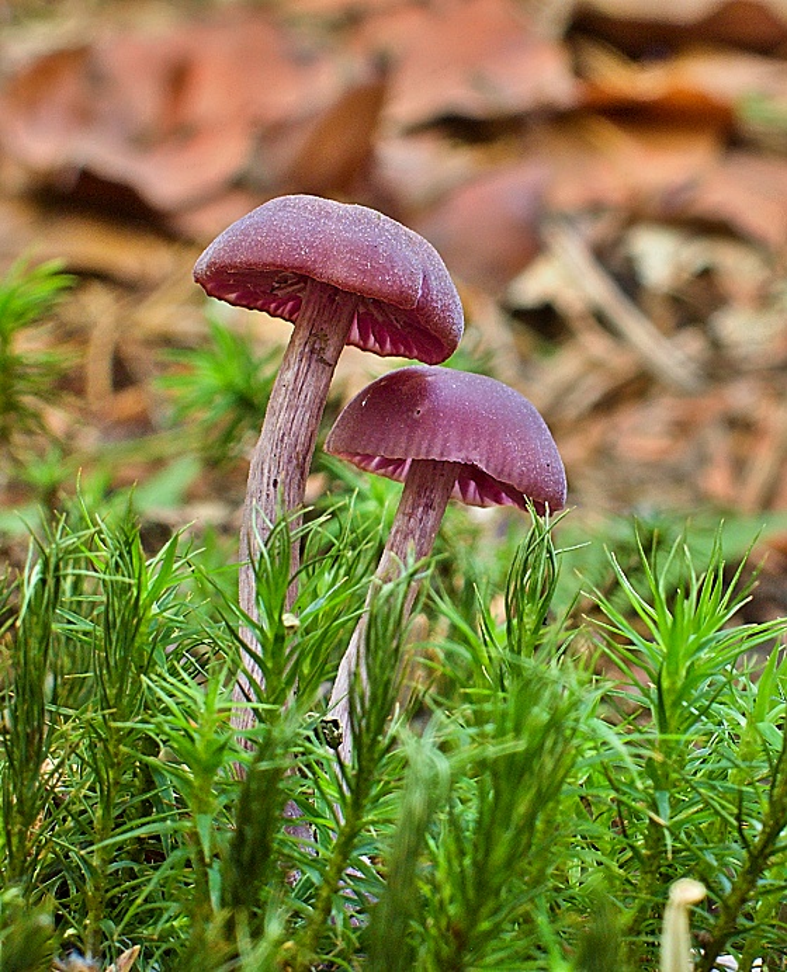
[request] Check whether the tall mushroom at x=325, y=318 measures more than 2 cm from side to side.
[reply] Yep.
[request] Estimate the mushroom stem at x=288, y=443's real width, not how big it looks in the image.
[reply] About 0.7 cm.
[request] I'd like the distance from the camera to the mushroom stem at x=288, y=443.
[reply] Close to 19.3 cm.
